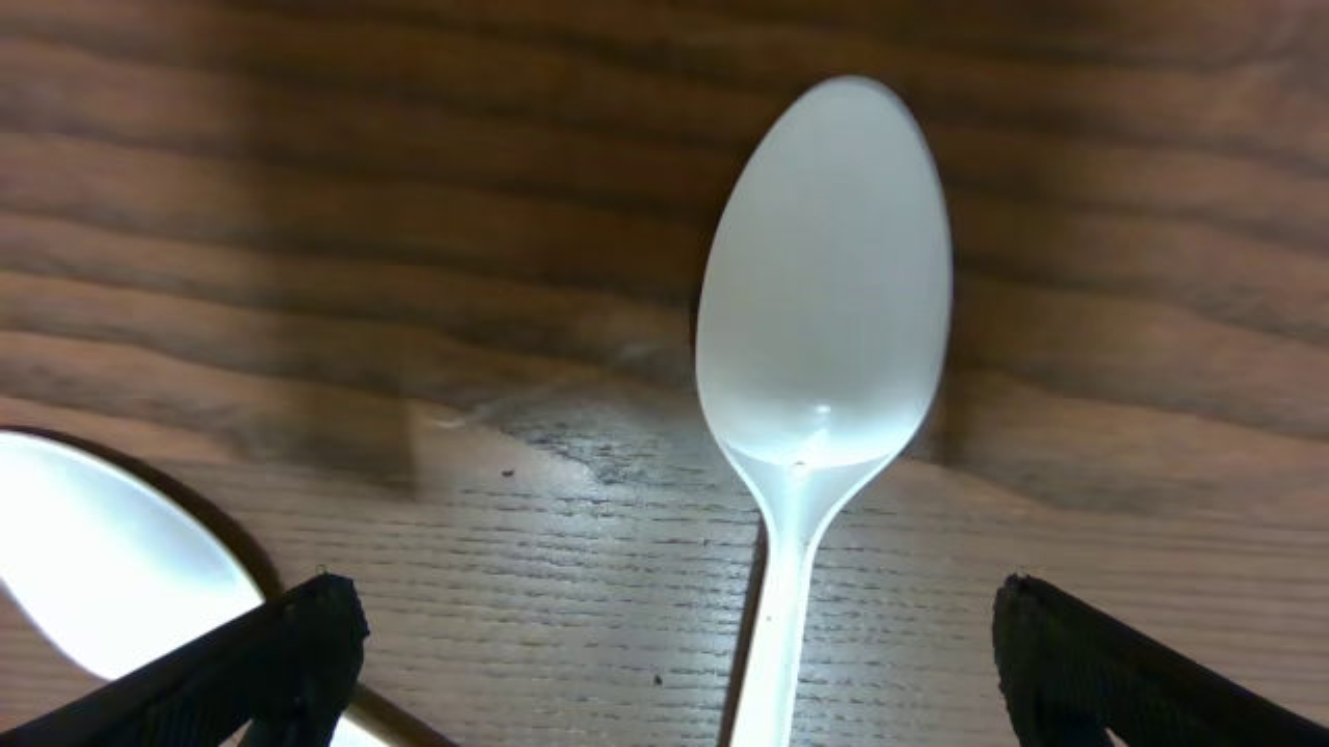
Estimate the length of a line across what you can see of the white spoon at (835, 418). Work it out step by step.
Physical size ≈ 3.4 cm
Opposite edges: (701, 396), (914, 432)
Apparent size = sqrt((914 - 701)^2 + (432 - 396)^2) = 216 px
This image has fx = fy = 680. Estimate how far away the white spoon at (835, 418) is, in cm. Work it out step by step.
Depth = focal length * physical size / apparent size = 680 * 3.4 / 216 = 10.7 cm
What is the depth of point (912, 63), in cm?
9.2
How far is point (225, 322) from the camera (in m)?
0.10
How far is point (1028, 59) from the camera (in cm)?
9.2
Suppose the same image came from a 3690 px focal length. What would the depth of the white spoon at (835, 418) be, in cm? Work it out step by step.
Depth = focal length * physical size / apparent size = 3690 * 3.4 / 216 = 58.1 cm
